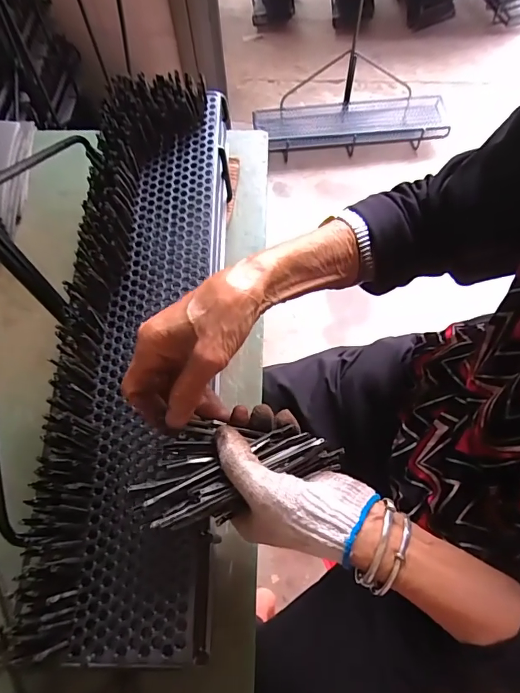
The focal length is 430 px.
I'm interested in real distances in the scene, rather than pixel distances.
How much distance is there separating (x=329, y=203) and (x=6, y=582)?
132.1 cm

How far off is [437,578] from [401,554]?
29 mm

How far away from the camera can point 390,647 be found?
43.4 cm

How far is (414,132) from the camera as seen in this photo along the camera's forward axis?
1.424 meters

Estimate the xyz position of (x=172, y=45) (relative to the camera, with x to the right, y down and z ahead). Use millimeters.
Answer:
(-252, -870, 1330)

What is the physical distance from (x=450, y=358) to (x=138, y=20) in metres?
1.336

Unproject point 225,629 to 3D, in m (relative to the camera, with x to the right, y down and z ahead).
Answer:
(-0.032, 0.269, 0.386)

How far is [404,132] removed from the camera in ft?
4.686

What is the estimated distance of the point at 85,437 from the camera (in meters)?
0.376

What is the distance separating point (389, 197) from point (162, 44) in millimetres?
1259

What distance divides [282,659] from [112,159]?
0.556 m

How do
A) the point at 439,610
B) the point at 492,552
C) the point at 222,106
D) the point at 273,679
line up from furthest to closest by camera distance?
1. the point at 222,106
2. the point at 273,679
3. the point at 492,552
4. the point at 439,610

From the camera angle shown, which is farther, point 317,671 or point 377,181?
point 377,181

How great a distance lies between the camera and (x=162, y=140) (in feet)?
1.682

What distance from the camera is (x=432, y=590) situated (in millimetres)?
266

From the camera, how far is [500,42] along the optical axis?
1752 millimetres

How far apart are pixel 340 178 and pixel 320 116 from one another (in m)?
0.225

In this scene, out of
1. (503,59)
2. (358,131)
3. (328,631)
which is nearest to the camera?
(328,631)

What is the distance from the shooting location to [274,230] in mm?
1429

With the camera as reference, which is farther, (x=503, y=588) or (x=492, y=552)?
(x=492, y=552)

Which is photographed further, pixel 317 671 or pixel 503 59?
pixel 503 59

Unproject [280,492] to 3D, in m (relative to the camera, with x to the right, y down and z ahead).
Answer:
(0.015, 0.102, 0.287)

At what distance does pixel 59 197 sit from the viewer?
61.4 centimetres
